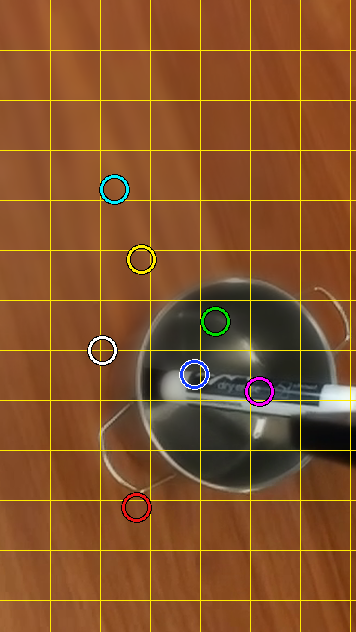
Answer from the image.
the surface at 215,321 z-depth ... 42 centimetres
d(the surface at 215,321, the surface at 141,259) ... 5 centimetres
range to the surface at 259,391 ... 37 centimetres
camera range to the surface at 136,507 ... 40 centimetres
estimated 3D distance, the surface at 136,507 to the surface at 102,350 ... 8 centimetres
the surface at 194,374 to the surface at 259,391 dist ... 3 centimetres
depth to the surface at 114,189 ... 42 centimetres
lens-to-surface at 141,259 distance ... 42 centimetres
